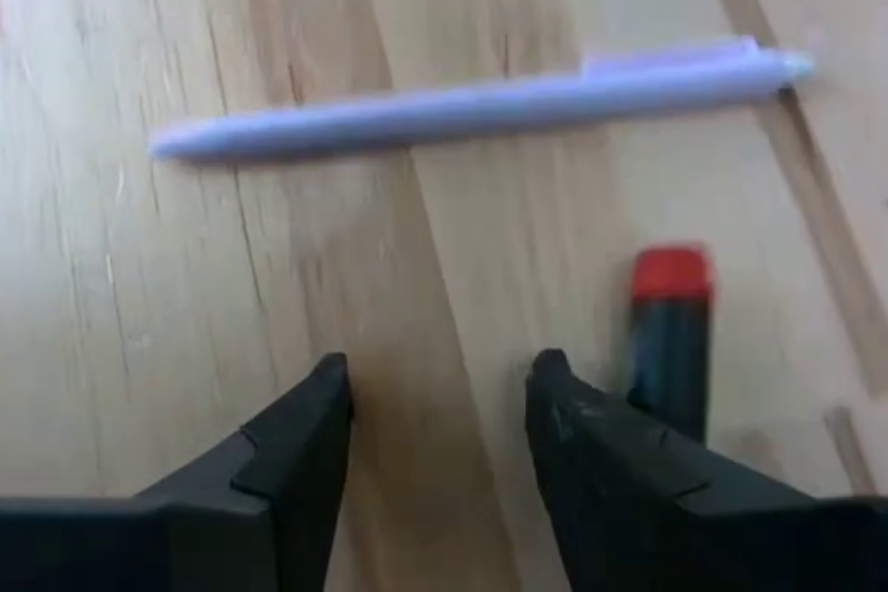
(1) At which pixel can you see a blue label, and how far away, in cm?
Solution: No blue label in this image.
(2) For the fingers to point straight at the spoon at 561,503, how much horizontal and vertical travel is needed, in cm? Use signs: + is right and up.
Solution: Can't see any spoon.
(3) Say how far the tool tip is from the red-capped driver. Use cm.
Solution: 4.3
